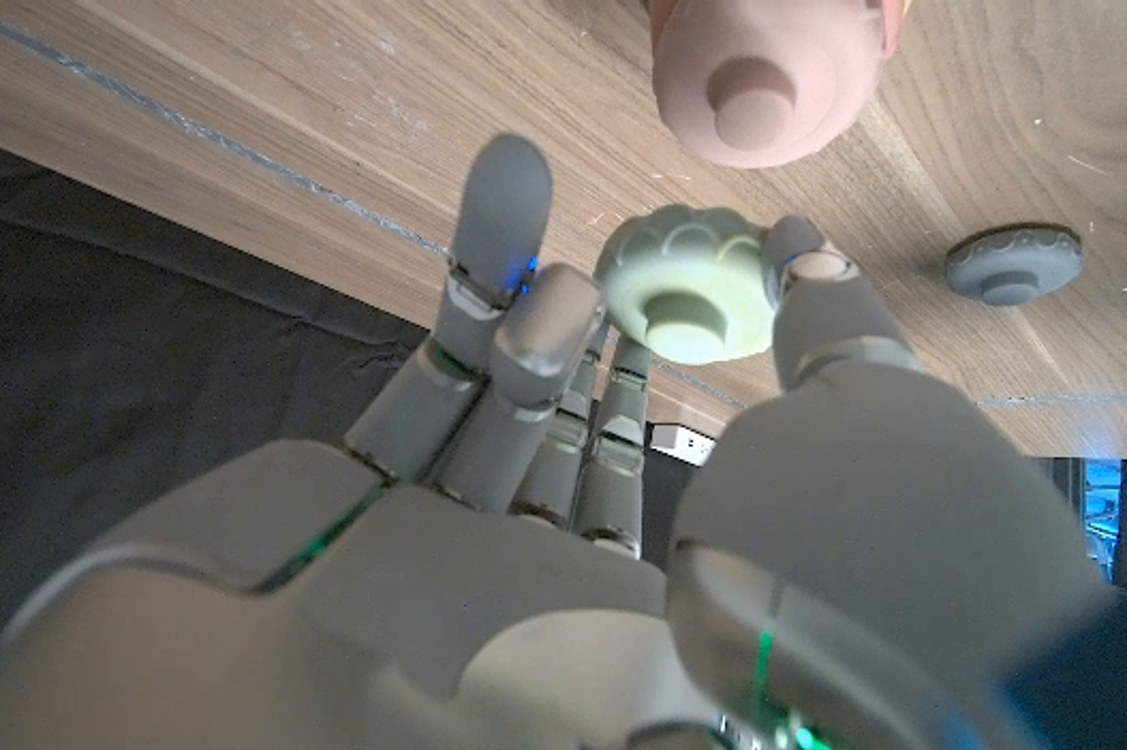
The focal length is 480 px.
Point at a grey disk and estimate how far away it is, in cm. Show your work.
Position in the image: (1014, 263)
Endpoints: (1010, 229), (1018, 303)
Apparent span = sqrt((1018 - 1010)^2 + (303 - 229)^2) = 74 px
Physical span ≈ 4.3 cm
Distance = focal length * physical span / apparent span = 480 * 4.3 / 74 = 27.9 cm
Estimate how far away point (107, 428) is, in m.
0.50
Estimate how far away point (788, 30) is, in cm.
14.6
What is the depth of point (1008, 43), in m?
0.18
